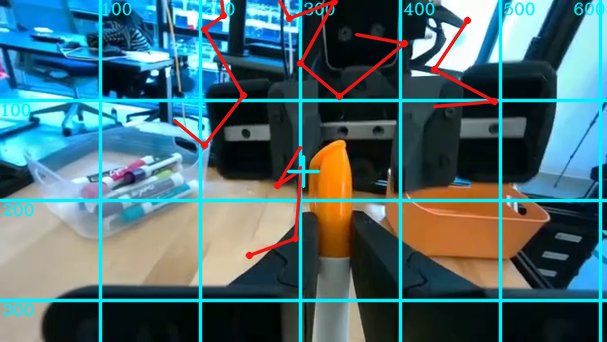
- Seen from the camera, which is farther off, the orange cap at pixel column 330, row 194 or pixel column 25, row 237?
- pixel column 25, row 237
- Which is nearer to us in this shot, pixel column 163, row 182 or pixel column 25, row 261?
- pixel column 25, row 261
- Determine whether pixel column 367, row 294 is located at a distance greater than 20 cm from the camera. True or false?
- false
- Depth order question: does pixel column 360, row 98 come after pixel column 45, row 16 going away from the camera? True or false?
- false
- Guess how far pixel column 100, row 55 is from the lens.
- about 164.0 cm
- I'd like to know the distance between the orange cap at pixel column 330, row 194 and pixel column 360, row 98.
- about 9.6 cm
